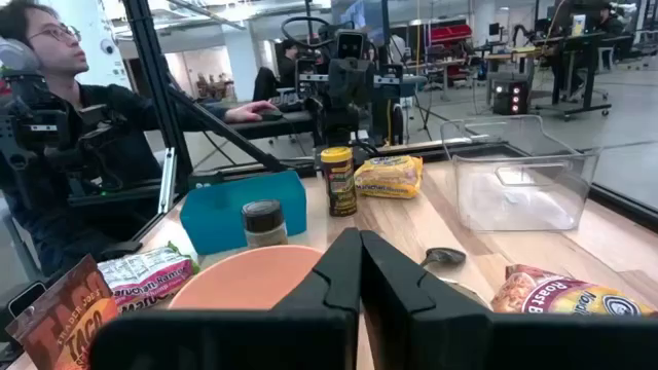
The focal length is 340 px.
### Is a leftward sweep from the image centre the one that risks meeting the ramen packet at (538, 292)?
no

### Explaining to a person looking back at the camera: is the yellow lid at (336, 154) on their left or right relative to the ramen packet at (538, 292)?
right

